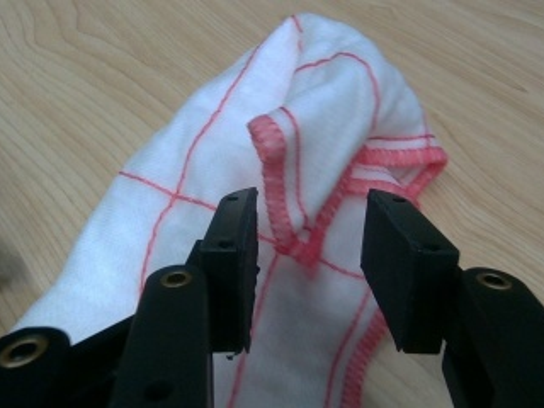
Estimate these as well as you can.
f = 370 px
(1) Which is closest to the camera between the spot at (228, 24) and the spot at (303, 332)? Answer in a sentence.
Solution: It's the spot at (303, 332).
(2) How far is the spot at (4, 303) from me, looking through this camera? Roughly is fine. Tell me briefly.
Solution: Approximately 14 centimeters.
(3) What's the z-distance of the spot at (242, 383) from the camera? Roughly is fine. Answer in a sentence.
Solution: The depth is 11 centimeters.
(4) Checking: how far is the spot at (357, 334) from my camera right now? Roughly is fine. Answer in a sentence.
Solution: It's roughly 12 centimeters from the lens.
(5) Is the spot at (2, 296) nearer the camera than the spot at (303, 201) is? True or false?
Solution: False
